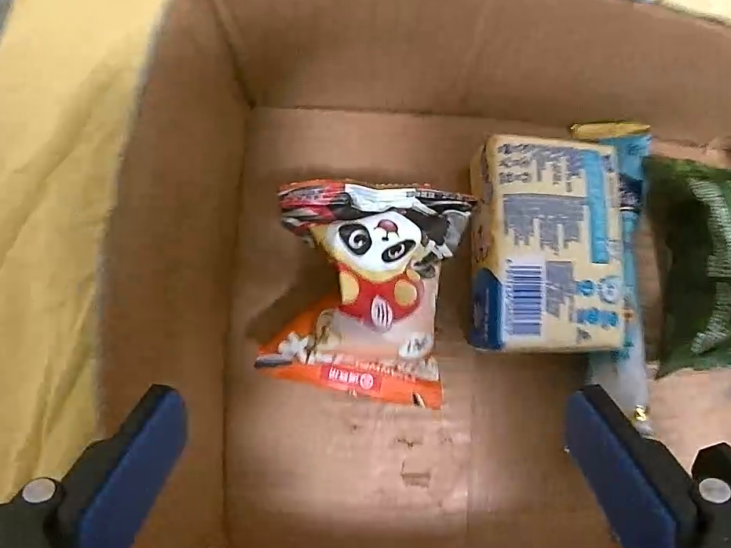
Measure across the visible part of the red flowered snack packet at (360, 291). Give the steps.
Actual size ≈ 8.6 cm
Opposite edges: (345, 391), (378, 186)
Apparent size = √((378 - 345)² + (391 - 186)²) = 208 px
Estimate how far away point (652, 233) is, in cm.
23.5
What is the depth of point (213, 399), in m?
0.20
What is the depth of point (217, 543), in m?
0.19
